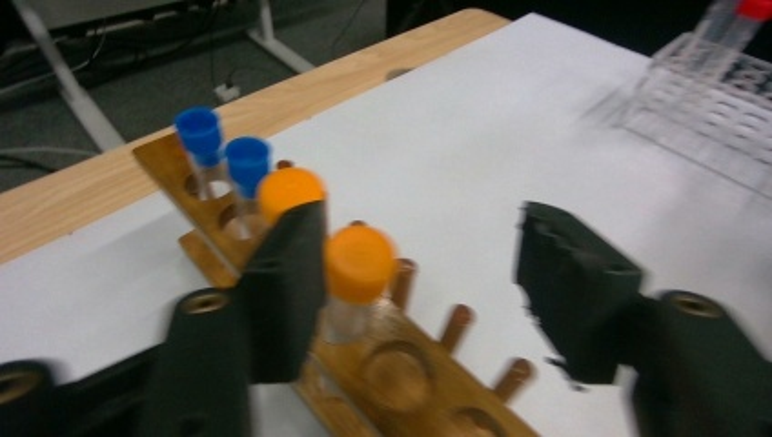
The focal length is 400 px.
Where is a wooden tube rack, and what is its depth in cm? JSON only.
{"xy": [385, 386], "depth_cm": 12.6}
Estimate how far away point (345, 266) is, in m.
0.11
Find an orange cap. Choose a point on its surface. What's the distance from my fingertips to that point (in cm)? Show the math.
Where the fingertips would meet: pixel (419, 245), depth ≈ 11.4 cm
Orange cap: pixel (361, 254), depth ≈ 11.0 cm
Forward = object depth − fingertip depth = 11.0 − 11.4 = -0.4 cm
Right of the fingertips ≈ -1.6 cm
Down from the fingertips ≈ 0.2 cm
Distance = √(forward² + right² + down²) = √((-0.4)² + (-1.6)² + 0.2²) = 1.7 cm
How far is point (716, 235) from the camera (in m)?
0.30
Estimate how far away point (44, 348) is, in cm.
20.9
